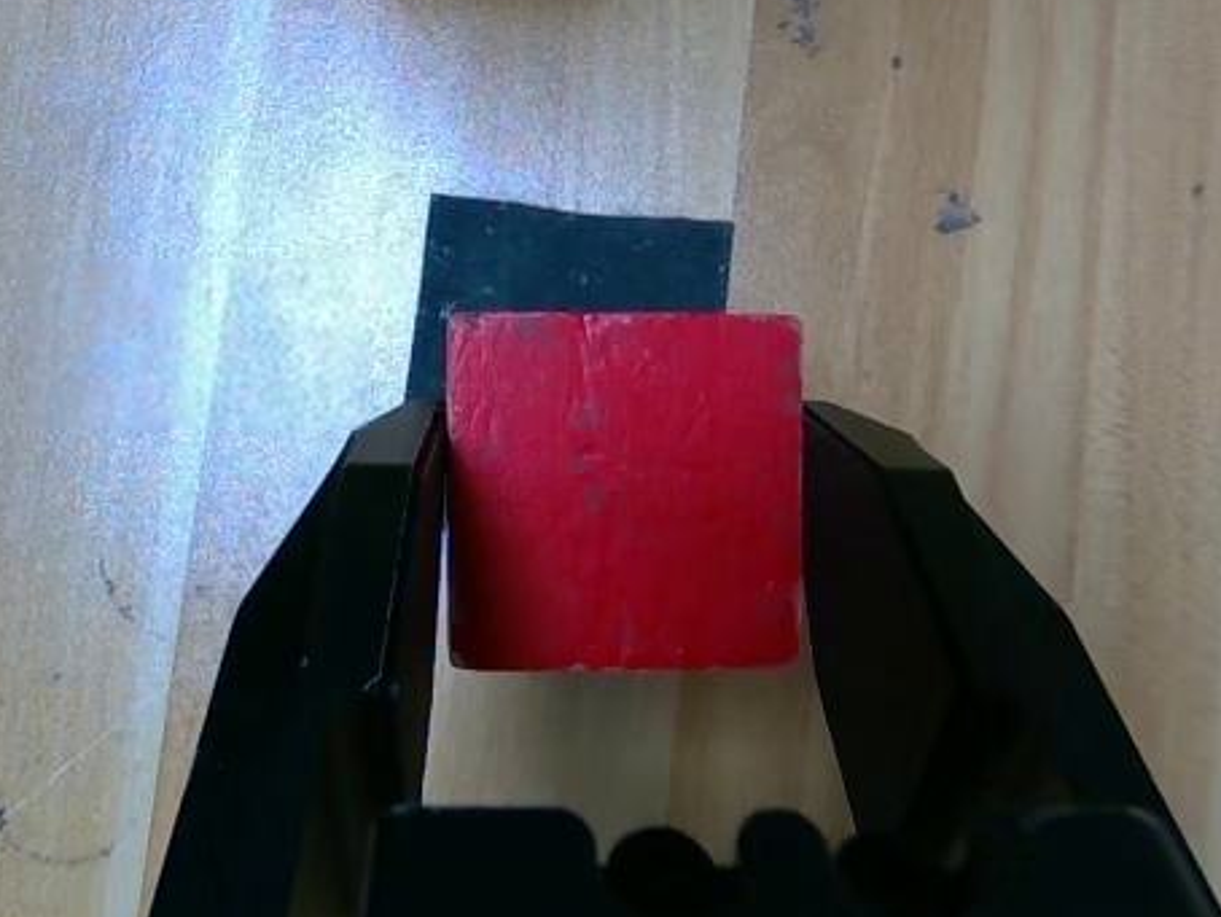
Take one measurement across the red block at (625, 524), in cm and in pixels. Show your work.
True size ≈ 4.1 cm
Edges: (625, 313), (625, 670)
Size in the image = 670 − 313 = 357 px
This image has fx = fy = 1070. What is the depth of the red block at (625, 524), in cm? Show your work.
Distance = focal length × true size ÷ size in the image = 1070 × 4.1 ÷ 357 = 12.3 cm
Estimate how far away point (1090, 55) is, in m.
0.171
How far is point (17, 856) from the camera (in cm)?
16.2
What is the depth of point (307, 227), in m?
0.175
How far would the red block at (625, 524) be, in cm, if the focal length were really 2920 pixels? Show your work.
Distance = focal length × true size ÷ size in the image = 2920 × 4.1 ÷ 357 = 33.5 cm
